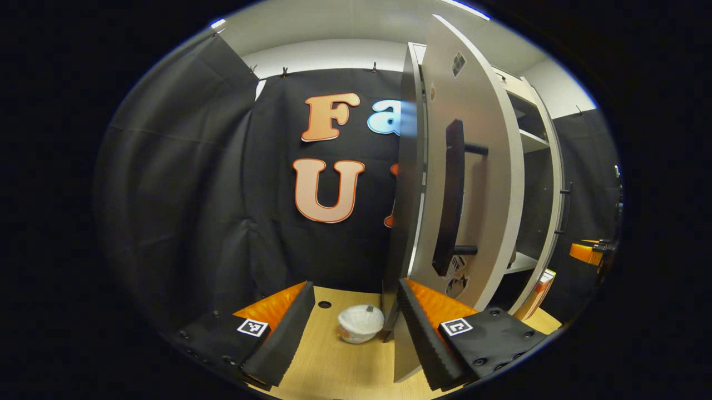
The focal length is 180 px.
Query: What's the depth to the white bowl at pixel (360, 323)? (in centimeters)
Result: Roughly 46 cm.
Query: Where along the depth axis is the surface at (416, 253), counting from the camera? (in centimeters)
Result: 38 cm or so.
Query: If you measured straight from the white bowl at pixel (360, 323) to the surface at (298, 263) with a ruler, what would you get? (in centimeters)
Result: Looks like 52 cm.
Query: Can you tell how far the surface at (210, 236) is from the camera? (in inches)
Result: Close to 23 in.
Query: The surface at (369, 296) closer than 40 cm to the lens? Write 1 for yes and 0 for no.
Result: 0
